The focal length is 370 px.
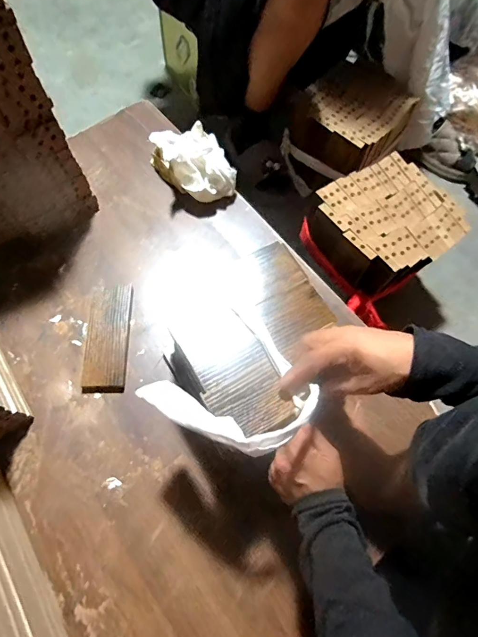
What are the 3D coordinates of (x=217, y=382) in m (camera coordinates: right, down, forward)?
(-0.024, 0.071, 0.407)

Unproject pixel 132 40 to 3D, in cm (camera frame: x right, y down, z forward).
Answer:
(-33.8, -87.7, 120.3)

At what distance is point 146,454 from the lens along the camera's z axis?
536mm

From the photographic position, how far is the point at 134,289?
2.077ft

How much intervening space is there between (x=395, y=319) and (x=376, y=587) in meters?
0.55

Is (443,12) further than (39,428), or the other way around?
(443,12)

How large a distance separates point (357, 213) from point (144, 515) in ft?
1.89

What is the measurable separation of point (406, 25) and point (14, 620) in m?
1.09

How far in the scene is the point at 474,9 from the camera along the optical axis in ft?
2.73

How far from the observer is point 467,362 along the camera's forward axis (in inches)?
13.45

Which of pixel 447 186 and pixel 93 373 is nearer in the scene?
pixel 93 373

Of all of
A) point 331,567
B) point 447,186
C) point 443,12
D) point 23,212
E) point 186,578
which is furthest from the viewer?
point 447,186

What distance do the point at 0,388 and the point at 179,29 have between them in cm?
90.9

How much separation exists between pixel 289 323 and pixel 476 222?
0.71 m

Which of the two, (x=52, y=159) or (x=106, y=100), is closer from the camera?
(x=52, y=159)

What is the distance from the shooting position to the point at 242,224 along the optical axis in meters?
0.72

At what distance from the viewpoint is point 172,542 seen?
0.49 meters

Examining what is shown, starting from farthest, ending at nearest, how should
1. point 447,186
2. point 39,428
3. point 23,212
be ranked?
point 447,186 > point 23,212 > point 39,428

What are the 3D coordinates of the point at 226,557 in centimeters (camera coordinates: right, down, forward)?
(-1.6, 31.6, 48.3)

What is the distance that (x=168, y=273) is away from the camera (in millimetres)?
659

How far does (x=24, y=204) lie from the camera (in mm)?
628

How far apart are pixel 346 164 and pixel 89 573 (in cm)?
84.1

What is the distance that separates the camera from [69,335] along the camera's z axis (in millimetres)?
609
